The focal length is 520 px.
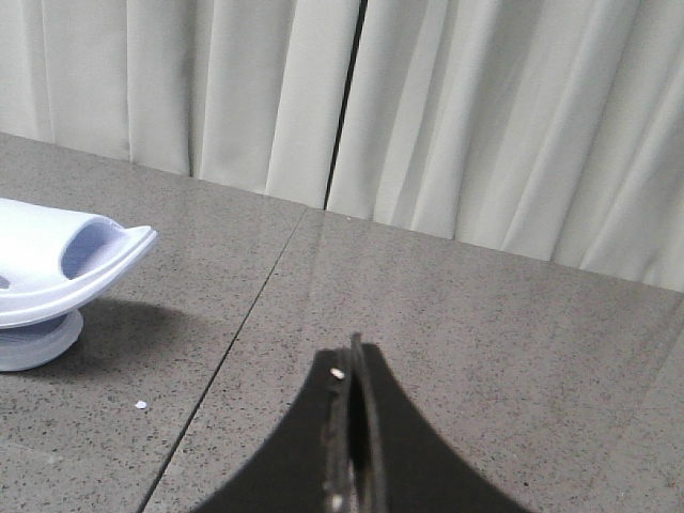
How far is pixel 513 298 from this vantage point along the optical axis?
623mm

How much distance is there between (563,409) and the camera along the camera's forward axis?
454mm

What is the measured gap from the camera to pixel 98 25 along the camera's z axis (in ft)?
2.265

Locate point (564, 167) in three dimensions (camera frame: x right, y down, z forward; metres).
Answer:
(0.294, -0.100, 0.688)

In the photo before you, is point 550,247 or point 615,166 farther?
point 550,247

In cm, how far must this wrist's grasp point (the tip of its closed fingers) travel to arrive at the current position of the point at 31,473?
28.0

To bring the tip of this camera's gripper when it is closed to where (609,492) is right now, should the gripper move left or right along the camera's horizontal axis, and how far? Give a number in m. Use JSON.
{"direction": "right", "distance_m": 0.191}

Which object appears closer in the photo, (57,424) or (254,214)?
(57,424)

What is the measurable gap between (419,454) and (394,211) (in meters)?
0.683

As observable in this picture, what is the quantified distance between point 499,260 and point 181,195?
0.440 meters

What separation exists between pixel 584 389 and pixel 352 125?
0.414 metres

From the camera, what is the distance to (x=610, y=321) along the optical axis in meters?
0.620

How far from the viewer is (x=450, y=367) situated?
47.7 centimetres

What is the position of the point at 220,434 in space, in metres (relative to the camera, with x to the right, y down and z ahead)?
(-0.080, 0.128, 0.358)

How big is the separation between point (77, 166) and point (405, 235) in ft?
1.507

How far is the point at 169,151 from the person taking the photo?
29.63 inches

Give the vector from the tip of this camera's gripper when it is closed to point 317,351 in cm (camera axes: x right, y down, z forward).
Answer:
(-2.1, 6.1, 34.1)

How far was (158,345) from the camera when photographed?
0.426 m

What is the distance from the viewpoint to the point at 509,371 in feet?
1.604

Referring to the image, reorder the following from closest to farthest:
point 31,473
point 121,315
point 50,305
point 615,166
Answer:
point 31,473 < point 50,305 < point 121,315 < point 615,166

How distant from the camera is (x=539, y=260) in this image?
0.748 meters

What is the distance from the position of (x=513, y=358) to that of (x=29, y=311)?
1.340ft

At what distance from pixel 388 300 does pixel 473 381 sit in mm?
131

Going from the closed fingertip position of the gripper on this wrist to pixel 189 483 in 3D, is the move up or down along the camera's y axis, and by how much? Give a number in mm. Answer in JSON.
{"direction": "down", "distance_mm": 112}

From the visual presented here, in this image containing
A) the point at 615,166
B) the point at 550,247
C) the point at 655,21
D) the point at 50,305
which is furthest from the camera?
the point at 550,247

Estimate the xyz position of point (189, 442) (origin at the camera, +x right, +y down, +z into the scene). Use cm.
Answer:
(-9.7, 13.0, 34.6)
